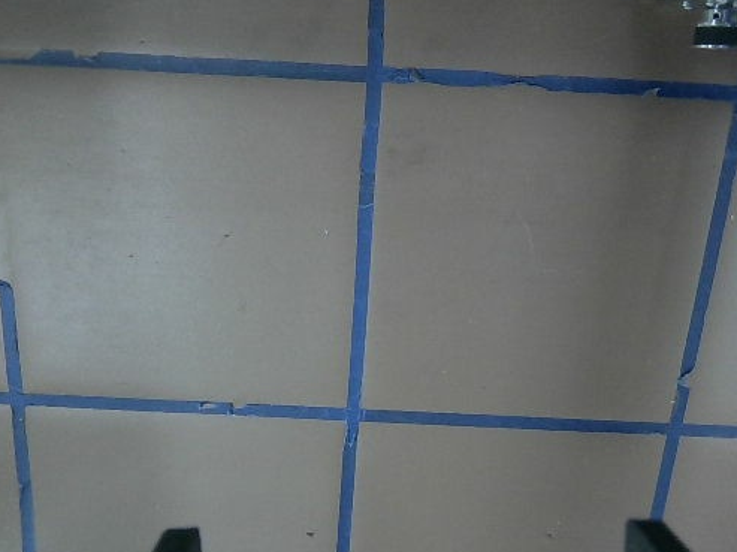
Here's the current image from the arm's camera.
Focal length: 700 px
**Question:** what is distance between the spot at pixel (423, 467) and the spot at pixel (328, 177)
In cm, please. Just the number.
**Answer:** 22.8

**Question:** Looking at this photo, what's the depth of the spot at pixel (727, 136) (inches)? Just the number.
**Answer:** 18.0

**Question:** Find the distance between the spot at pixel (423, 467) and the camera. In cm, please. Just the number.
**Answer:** 52.0

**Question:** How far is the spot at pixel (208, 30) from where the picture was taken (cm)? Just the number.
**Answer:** 43.4

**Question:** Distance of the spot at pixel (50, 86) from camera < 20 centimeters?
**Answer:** Nope

